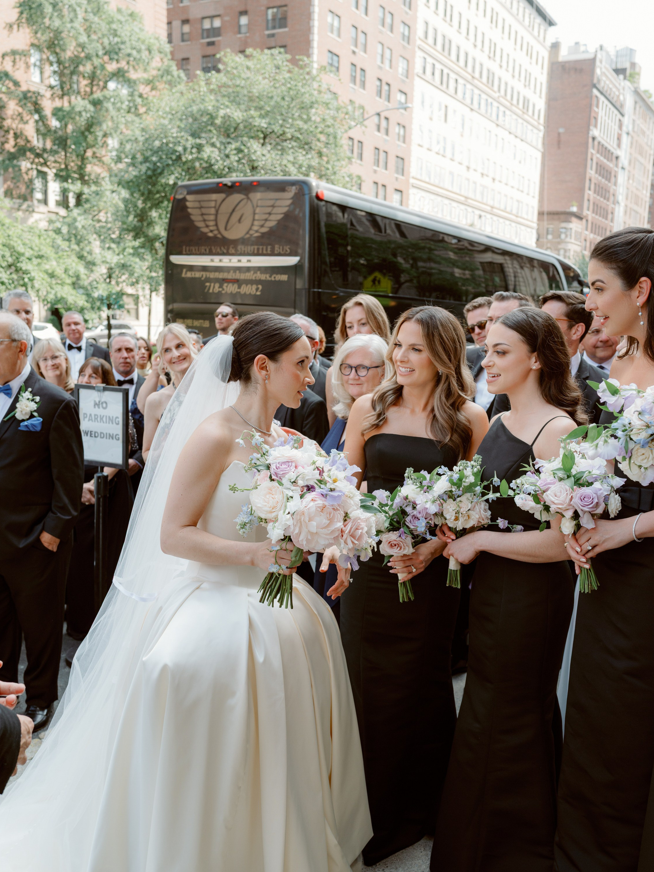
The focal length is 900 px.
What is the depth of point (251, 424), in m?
2.070
